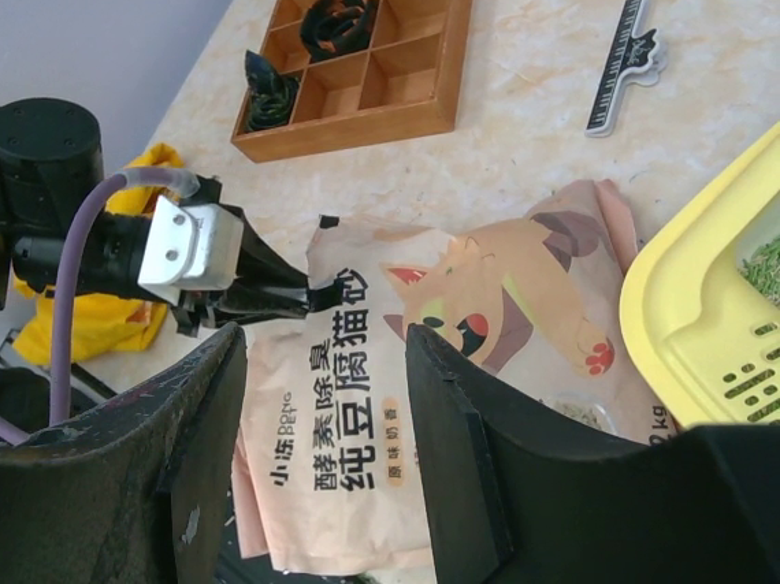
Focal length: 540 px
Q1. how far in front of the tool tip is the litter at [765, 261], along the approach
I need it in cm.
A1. about 13.9cm

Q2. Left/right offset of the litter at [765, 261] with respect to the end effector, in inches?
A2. 11.0in to the right

